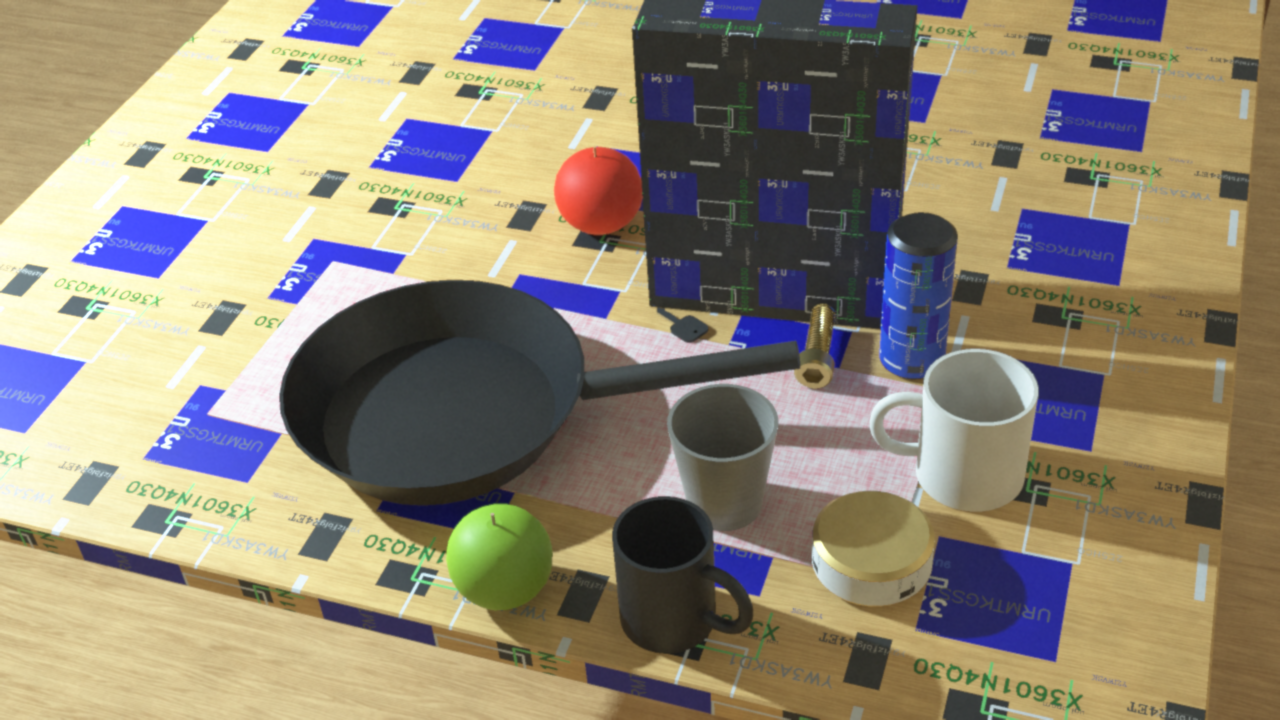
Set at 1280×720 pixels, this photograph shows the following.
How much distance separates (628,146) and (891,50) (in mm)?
443

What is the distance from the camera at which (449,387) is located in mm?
1281

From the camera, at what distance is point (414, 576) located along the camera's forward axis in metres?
1.140

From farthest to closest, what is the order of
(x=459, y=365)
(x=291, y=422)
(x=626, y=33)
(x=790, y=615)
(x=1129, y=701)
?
(x=626, y=33)
(x=459, y=365)
(x=291, y=422)
(x=790, y=615)
(x=1129, y=701)

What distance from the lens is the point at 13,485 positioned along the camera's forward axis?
4.039 feet

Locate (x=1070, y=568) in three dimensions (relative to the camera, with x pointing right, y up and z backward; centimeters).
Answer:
(30.5, -14.8, -111.3)

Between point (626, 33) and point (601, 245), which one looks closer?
point (601, 245)

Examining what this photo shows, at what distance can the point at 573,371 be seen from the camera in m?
1.243

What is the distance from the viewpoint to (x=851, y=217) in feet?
4.075

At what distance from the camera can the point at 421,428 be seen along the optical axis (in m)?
1.247

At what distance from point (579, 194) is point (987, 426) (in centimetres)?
45.4

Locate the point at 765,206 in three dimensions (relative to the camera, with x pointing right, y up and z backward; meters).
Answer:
(0.100, 0.122, -1.253)

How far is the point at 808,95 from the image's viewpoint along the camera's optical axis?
1.176 meters

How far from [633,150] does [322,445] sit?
1.541 ft

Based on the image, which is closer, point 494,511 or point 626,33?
point 494,511

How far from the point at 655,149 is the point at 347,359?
0.309 meters

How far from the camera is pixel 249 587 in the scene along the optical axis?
3.783ft
